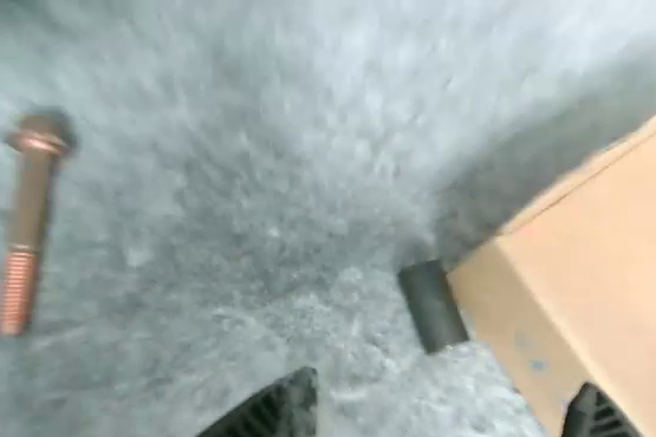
Question: Would the centre of the photo get closer to the box located at (x=580, y=285) if the box located at (x=580, y=285) were nudged slightly leftward?
Options: yes | no
Answer: yes

Question: As a diptych made by cutting this image in two, which panel omits the part of the box located at (x=580, y=285), left or right?
Options: left | right
Answer: left

